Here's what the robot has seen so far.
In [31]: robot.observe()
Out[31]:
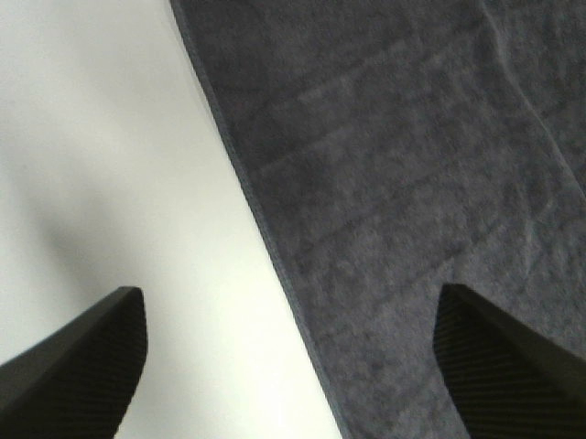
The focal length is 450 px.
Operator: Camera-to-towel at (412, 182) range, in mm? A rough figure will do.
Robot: 300
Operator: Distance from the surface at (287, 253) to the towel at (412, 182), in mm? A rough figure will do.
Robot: 97
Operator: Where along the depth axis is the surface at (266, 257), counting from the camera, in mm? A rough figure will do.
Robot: 271
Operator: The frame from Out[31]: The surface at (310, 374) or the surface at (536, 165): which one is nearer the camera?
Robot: surface at (310, 374)
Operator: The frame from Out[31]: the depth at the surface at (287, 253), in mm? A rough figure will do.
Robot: 274
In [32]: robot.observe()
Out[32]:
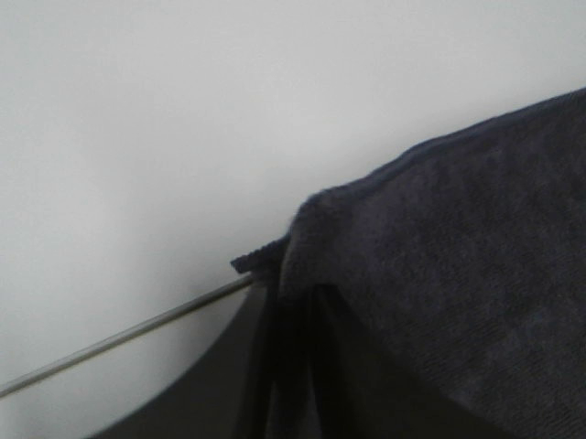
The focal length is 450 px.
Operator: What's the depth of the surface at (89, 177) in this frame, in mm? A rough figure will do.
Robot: 198
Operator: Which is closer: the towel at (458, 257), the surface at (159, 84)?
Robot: towel at (458, 257)
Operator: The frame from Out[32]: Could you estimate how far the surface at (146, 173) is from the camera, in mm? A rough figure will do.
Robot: 201
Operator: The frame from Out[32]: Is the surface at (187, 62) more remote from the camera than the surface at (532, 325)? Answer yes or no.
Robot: yes
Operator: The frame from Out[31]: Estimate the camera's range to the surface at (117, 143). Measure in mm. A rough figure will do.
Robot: 242
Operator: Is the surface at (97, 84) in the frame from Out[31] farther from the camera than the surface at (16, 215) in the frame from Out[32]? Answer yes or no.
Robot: yes
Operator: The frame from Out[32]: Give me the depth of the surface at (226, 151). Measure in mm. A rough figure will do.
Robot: 209
